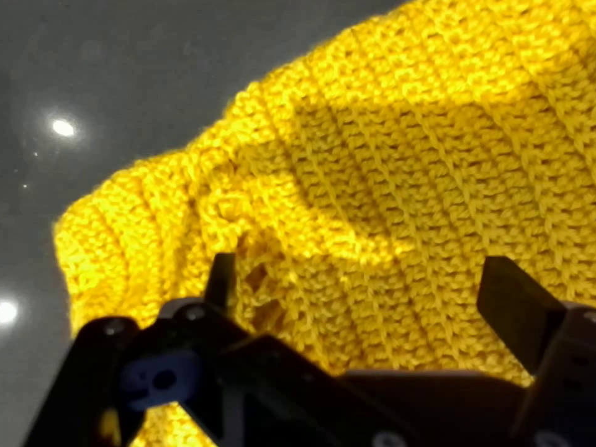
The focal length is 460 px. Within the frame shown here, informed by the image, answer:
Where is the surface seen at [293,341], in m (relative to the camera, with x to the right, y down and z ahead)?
(-0.002, 0.049, 0.188)

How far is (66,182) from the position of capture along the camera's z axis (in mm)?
253

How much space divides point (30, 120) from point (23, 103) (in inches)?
0.49

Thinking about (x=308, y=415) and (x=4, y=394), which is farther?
(x=4, y=394)

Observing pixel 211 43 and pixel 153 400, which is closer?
pixel 153 400

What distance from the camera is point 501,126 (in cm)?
18.8

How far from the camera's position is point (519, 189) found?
18.3 cm

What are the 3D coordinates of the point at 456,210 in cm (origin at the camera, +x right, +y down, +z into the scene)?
(6.3, -0.5, 18.7)

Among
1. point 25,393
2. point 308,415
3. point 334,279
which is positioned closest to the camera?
point 308,415

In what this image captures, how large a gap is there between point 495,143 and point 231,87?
0.133 meters

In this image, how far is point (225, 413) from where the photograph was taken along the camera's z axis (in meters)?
0.096

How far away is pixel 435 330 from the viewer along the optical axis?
18.5 centimetres

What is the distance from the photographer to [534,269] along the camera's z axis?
18.0 centimetres

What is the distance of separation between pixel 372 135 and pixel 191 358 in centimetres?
12.8

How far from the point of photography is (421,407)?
0.288 feet

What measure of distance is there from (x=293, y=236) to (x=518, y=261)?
0.089 metres

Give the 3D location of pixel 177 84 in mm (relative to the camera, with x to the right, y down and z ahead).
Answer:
(-66, -76, 248)

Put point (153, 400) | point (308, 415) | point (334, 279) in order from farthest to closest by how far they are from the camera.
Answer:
point (334, 279)
point (153, 400)
point (308, 415)

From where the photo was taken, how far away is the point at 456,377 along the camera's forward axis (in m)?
0.098

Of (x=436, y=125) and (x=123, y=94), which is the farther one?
(x=123, y=94)

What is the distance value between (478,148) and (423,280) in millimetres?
58

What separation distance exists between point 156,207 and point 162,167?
0.019 m

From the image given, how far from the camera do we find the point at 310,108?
0.203m
